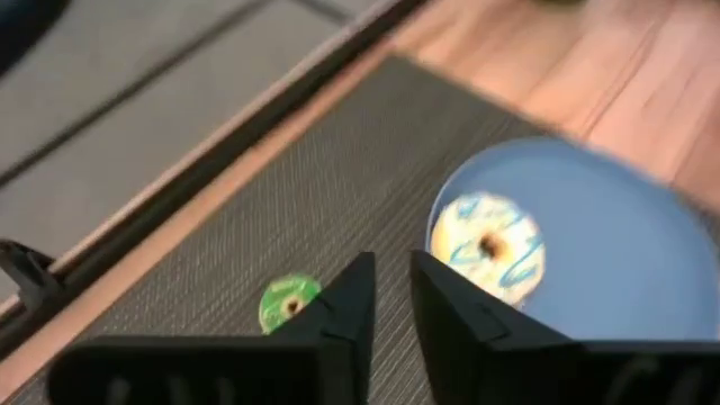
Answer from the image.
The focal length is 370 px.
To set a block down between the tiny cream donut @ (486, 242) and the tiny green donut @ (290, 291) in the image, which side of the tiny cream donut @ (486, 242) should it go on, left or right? left
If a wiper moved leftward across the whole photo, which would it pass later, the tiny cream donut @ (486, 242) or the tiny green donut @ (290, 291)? the tiny green donut
